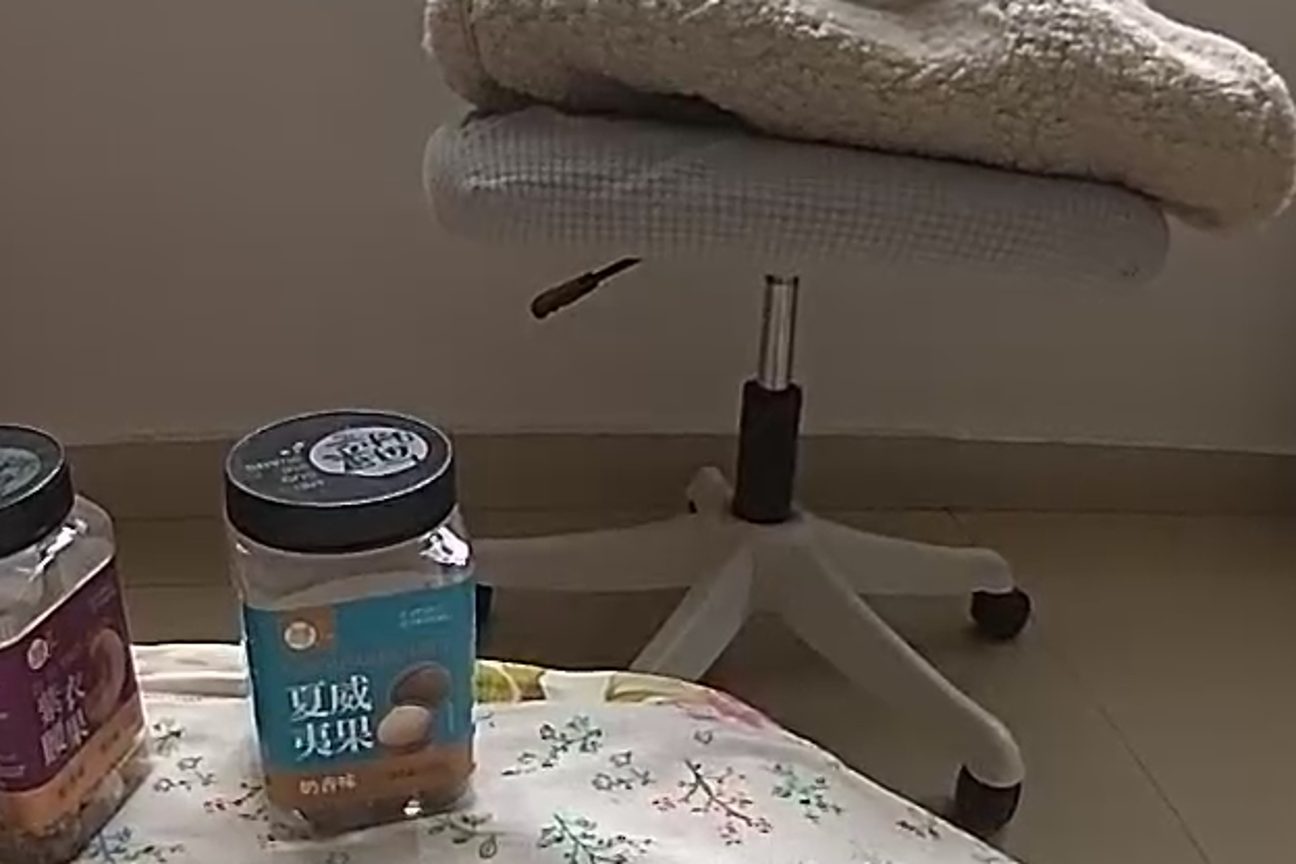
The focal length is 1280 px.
**Determine the physical width of the blue-label jar @ (349, 553). (Unit: centimetres) A rough figure will do.**
9

**From the image, estimate how long the blue-label jar @ (349, 553) really is. (Unit: centimetres) A rough figure will do.**
17

